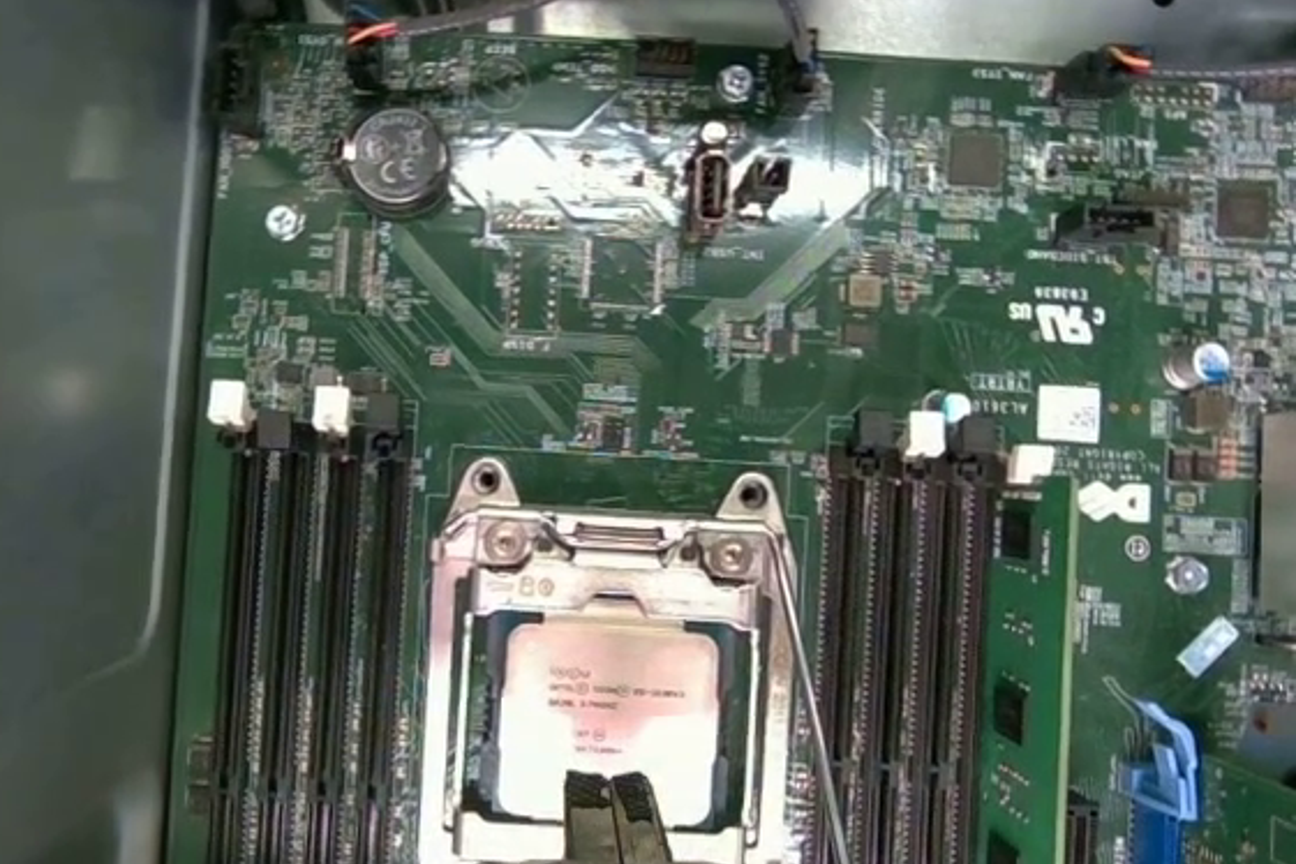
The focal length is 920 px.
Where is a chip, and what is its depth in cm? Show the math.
Location: (1246, 202)
Edge pixels: (1245, 181), (1245, 239)
Size in the image = 239 - 181 = 58 px
Physical size ≈ 1.2 cm
Depth = focal length * physical size / size in the image = 920 * 1.2 / 58 = 19.0 cm
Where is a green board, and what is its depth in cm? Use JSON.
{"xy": [544, 326], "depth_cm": 19.4}
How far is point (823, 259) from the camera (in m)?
0.194
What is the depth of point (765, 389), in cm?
19.3
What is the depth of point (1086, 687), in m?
0.190
